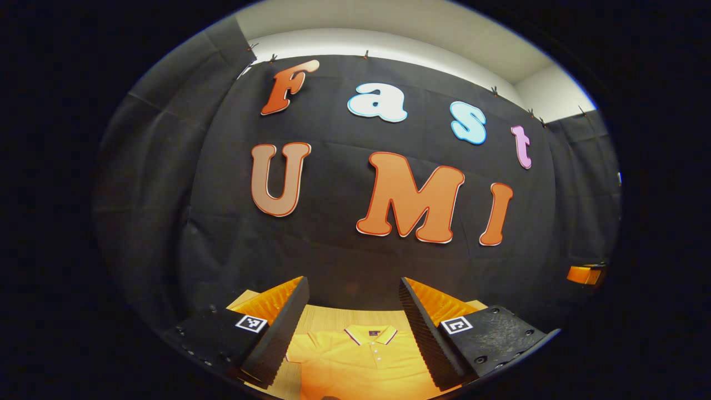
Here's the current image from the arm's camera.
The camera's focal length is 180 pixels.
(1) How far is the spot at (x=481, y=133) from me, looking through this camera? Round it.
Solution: 63 centimeters
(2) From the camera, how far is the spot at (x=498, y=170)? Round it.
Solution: 63 centimeters
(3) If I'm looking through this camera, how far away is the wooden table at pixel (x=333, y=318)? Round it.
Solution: 52 centimeters
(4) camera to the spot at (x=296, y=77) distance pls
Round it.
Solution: 64 centimeters
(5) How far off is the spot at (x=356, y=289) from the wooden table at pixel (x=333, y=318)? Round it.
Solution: 16 centimeters
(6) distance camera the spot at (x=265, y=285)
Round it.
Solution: 61 centimeters
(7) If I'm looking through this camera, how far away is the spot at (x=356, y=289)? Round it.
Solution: 60 centimeters
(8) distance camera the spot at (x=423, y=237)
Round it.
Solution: 61 centimeters
